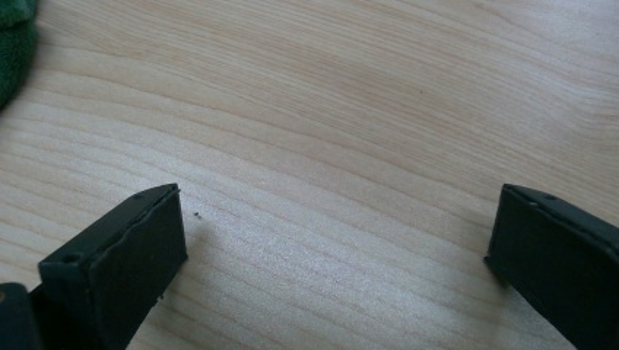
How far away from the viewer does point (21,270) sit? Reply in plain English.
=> Roughly 9.2 cm.
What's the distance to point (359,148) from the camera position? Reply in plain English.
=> Roughly 11.2 cm.
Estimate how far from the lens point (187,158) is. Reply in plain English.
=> Depth: 11.0 cm.
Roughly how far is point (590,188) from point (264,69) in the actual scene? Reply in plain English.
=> About 12.4 cm, straight-line.
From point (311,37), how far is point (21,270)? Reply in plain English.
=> Best guess: 13.1 cm.
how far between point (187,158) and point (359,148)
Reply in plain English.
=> Around 6.0 cm, point to point.
